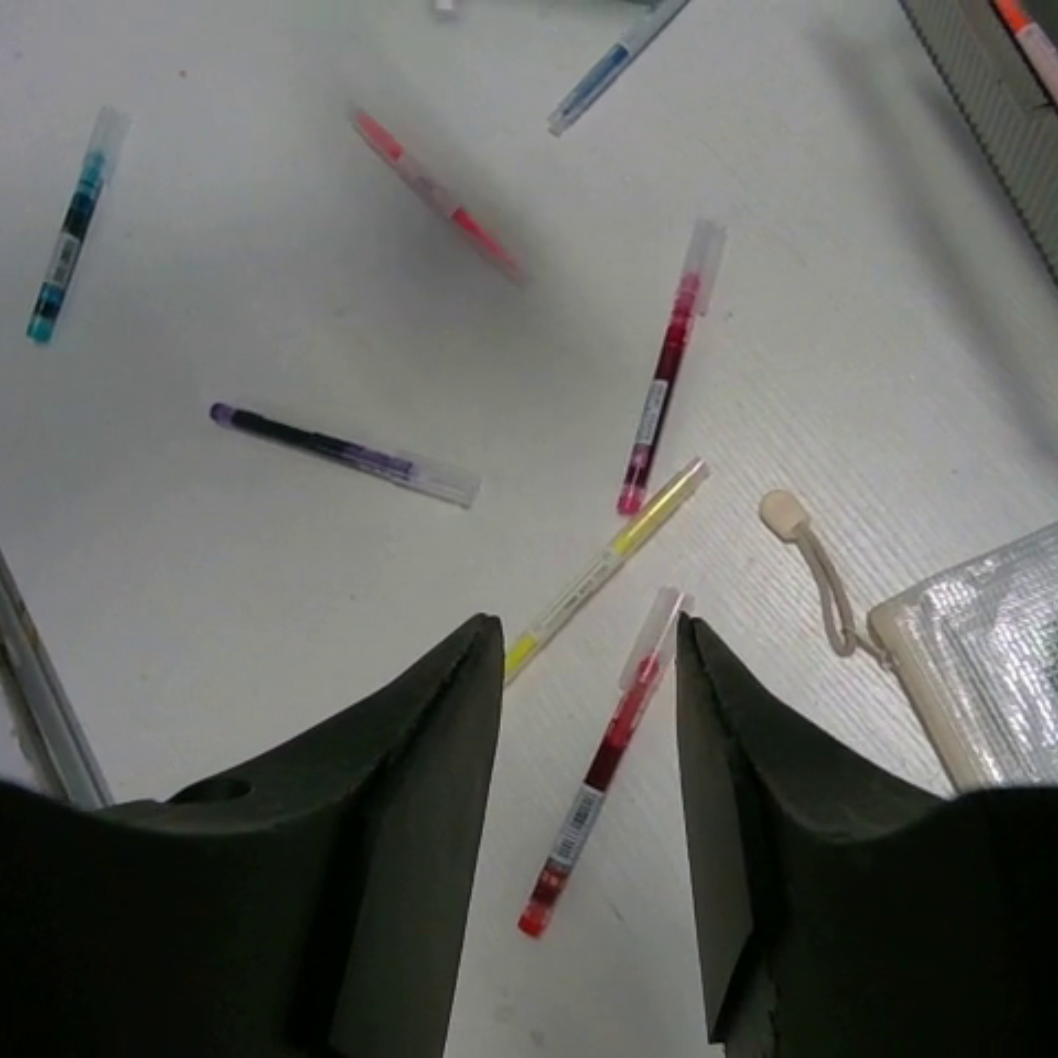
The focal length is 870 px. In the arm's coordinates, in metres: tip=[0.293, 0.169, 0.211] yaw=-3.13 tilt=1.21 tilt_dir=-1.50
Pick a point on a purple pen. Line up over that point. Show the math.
Purple pen: at (347, 450)
Spot straight below the gripper: (692, 743)
Offset right in the picture ≈ -0.153 m
Offset up in the picture ≈ 0.131 m
Picture right, in the arm's axes = (cos(yaw), sin(yaw)) = (cos(-3.13), sin(-3.13)) = (-1.000, -0.012)
Picture up, in the arm's axes = (-sin(yaw), cos(yaw)) = (0.012, -1.000)
Move = offset right · picture right + offset up · picture up = -0.153 · (-1.000, -0.012) + 0.131 · (0.012, -1.000) = (0.155, -0.129) m
Goal = tip + move = (0.293, 0.169) + (0.155, -0.129) = (0.448, 0.040) m
Distance to move = √(0.155² + (-0.129)²) = 0.202 m
Lined up before the move (within 0.02 m)? 0.202 ≥ 0.02, so no
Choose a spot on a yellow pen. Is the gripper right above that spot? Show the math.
Yellow pen: at (602, 571)
Spot straight below the gripper: (692, 743)
Offset right in the picture ≈ -0.034 m
Offset up in the picture ≈ 0.068 m
Picture right, in the arm's axes = (cos(yaw), sin(yaw)) = (cos(-3.13), sin(-3.13)) = (-1.000, -0.012)
Picture up, in the arm's axes = (-sin(yaw), cos(yaw)) = (0.012, -1.000)
Move = offset right · picture right + offset up · picture up = -0.034 · (-1.000, -0.012) + 0.068 · (0.012, -1.000) = (0.035, -0.068) m
Goal = tip + move = (0.293, 0.169) + (0.035, -0.068) = (0.328, 0.101) m
Distance to move = √(0.035² + (-0.068)²) = 0.076 m
Lined up (within 0.02 m)? 0.076 ≥ 0.02, so no
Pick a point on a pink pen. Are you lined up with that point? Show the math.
Pink pen: at (437, 195)
Spot straight below the gripper: (692, 743)
Offset right in the picture ≈ -0.121 m
Offset up in the picture ≈ 0.266 m
Picture right, in the arm's axes = (cos(yaw), sin(yaw)) = (cos(-3.13), sin(-3.13)) = (-1.000, -0.012)
Picture up, in the arm's axes = (-sin(yaw), cos(yaw)) = (0.012, -1.000)
Move = offset right · picture right + offset up · picture up = -0.121 · (-1.000, -0.012) + 0.266 · (0.012, -1.000) = (0.124, -0.265) m
Goal = tip + move = (0.293, 0.169) + (0.124, -0.265) = (0.417, -0.096) m
Distance to move = √(0.124² + (-0.265)²) = 0.293 m
Lined up (within 0.02 m)? 0.293 ≥ 0.02, so no
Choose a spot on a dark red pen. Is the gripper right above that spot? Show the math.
Dark red pen: at (664, 378)
Spot straight below the gripper: (692, 743)
Offset right in the picture ≈ -0.008 m
Offset up in the picture ≈ 0.154 m
Picture right, in the arm's axes = (cos(yaw), sin(yaw)) = (cos(-3.13), sin(-3.13)) = (-1.000, -0.012)
Picture up, in the arm's axes = (-sin(yaw), cos(yaw)) = (0.012, -1.000)
Move = offset right · picture right + offset up · picture up = -0.008 · (-1.000, -0.012) + 0.154 · (0.012, -1.000) = (0.010, -0.154) m
Goal = tip + move = (0.293, 0.169) + (0.010, -0.154) = (0.303, 0.015) m
Distance to move = √(0.010² + (-0.154)²) = 0.154 m
Lined up (within 0.02 m)? 0.154 ≥ 0.02, so no
